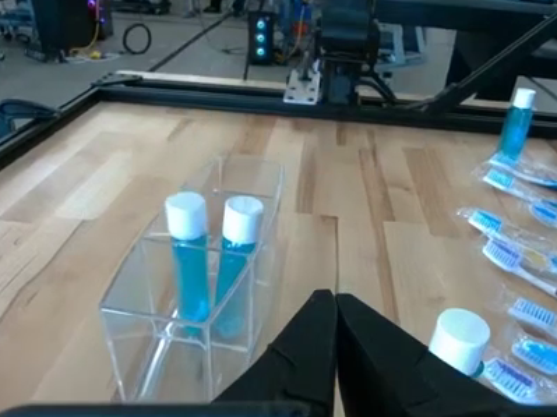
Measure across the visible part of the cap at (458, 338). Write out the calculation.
True size: about 2.1 cm
Edge pixels: (436, 329), (483, 349)
Apparent size = sqrt((483 - 436)^2 + (349 - 329)^2) = 51 px
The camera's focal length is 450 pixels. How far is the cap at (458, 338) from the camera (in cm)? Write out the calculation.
Depth = focal length * true size / apparent size = 450 * 2.1 / 51 = 18.5 cm
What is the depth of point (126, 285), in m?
0.351
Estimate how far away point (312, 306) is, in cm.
9.8
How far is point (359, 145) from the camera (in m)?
0.619
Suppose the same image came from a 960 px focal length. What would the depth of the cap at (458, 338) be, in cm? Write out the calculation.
Depth = focal length * true size / apparent size = 960 * 2.1 / 51 = 39.5 cm
